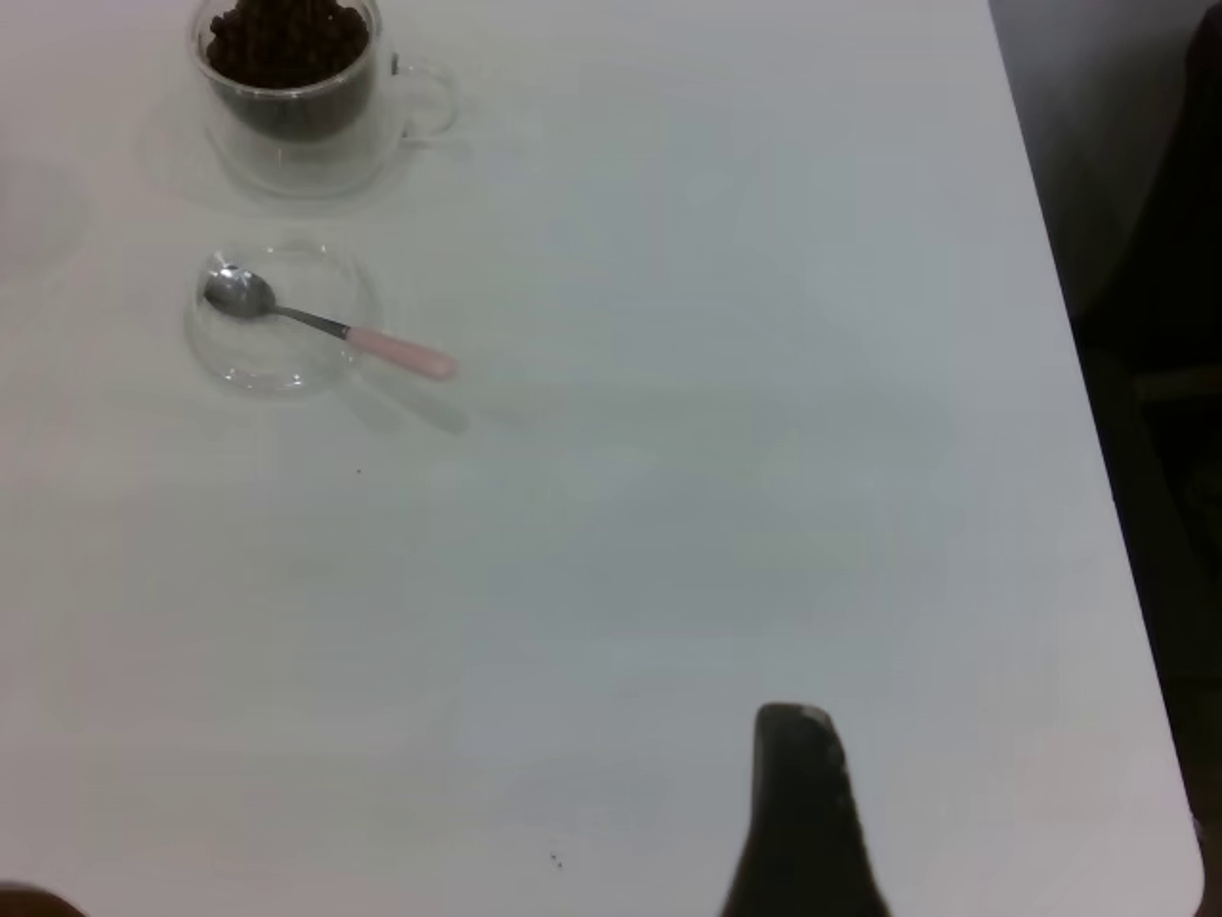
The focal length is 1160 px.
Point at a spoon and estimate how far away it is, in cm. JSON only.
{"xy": [239, 295], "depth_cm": 54.5}
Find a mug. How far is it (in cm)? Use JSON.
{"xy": [312, 142], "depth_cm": 57.3}
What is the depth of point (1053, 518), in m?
0.515
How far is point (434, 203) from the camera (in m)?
0.579
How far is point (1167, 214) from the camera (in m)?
0.804
